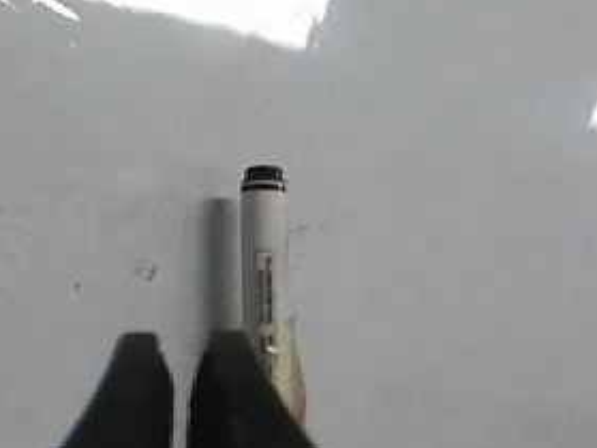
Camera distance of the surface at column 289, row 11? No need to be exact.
15 inches
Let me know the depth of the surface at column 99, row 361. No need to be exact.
13 inches
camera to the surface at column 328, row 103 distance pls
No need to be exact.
15 inches
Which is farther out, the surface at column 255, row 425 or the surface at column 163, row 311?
The surface at column 163, row 311
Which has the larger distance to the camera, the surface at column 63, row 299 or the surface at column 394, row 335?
The surface at column 394, row 335
